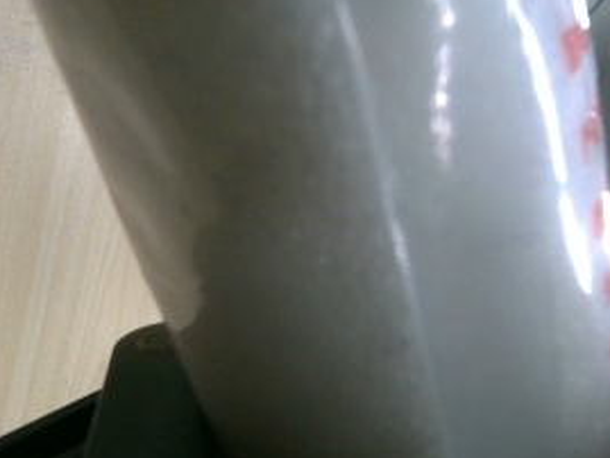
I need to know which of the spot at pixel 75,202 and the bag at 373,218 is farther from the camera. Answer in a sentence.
I'd go with the spot at pixel 75,202.

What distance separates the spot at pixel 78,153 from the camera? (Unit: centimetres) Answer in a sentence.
It's roughly 24 centimetres from the lens.

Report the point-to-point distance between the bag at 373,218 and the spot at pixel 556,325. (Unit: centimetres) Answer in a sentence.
It's about 3 centimetres.

